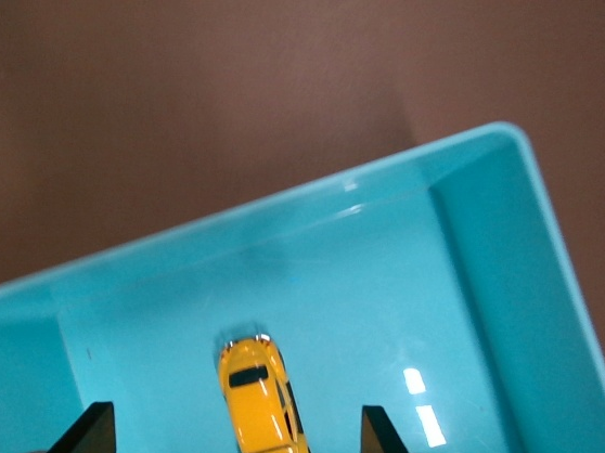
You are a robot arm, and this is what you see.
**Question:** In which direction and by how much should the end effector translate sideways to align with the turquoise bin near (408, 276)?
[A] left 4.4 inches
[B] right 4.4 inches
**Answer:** [B]

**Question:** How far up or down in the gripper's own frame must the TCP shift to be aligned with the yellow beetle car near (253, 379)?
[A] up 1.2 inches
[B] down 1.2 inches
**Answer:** [B]

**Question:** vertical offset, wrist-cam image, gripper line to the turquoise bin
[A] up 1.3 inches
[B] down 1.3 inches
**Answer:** [A]

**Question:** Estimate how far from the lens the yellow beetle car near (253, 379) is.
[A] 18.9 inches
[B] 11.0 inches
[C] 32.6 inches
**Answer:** [B]

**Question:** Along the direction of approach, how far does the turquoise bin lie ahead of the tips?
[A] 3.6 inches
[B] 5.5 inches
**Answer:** [B]

